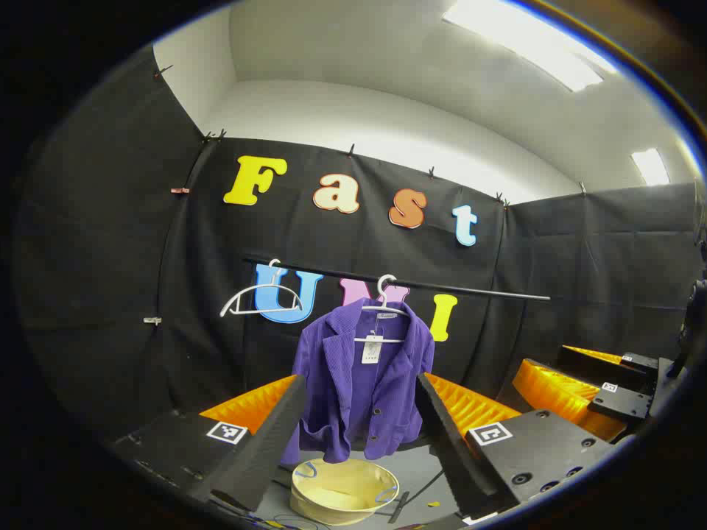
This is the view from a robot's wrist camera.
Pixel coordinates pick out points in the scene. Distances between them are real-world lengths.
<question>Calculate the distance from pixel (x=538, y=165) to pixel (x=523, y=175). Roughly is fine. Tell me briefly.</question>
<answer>Estimated: 0.33 meters.</answer>
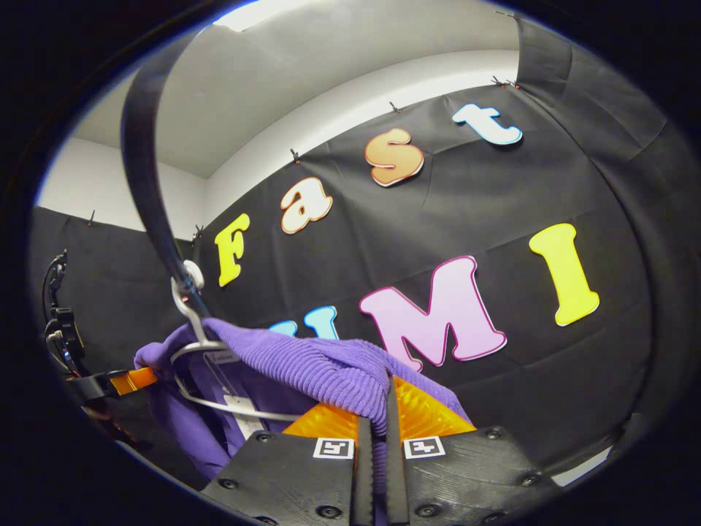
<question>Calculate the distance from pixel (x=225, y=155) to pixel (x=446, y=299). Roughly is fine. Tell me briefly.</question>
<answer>Estimated: 2.36 meters.</answer>
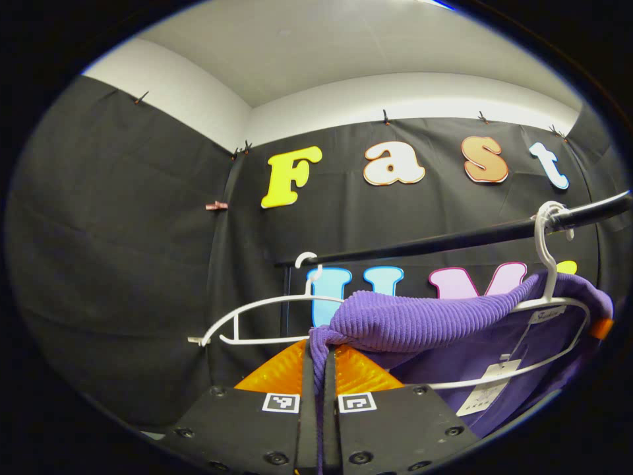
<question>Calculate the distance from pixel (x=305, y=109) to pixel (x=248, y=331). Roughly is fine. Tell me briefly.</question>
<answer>Estimated: 1.56 meters.</answer>
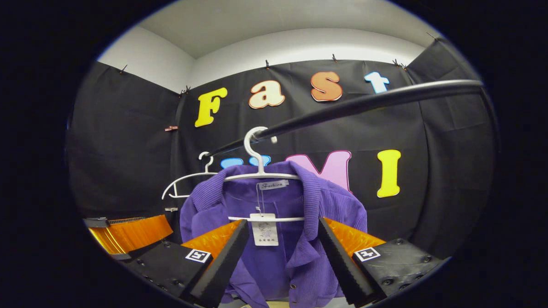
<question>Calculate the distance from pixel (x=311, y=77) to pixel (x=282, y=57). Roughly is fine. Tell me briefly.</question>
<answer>Estimated: 0.71 meters.</answer>
